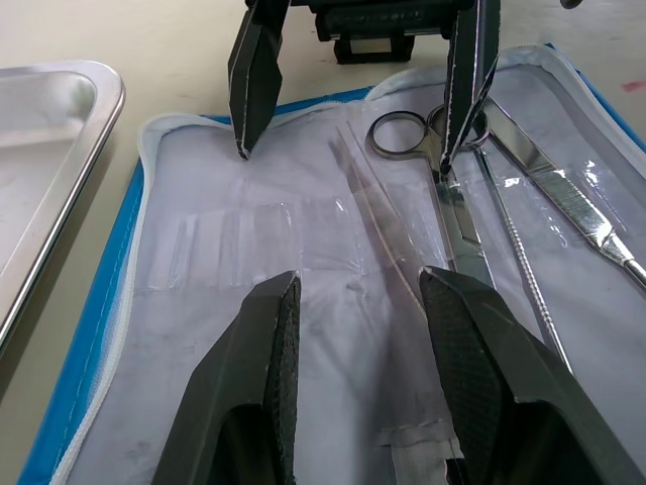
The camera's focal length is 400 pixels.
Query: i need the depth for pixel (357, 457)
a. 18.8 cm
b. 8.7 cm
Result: b
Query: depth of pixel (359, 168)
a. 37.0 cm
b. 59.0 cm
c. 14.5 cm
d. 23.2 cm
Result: c
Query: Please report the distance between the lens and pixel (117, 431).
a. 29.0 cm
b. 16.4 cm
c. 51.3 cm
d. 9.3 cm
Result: d
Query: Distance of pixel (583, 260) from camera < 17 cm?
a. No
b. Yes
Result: b
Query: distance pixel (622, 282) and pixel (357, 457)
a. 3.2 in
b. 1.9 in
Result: a
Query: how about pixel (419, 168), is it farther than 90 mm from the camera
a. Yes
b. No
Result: a
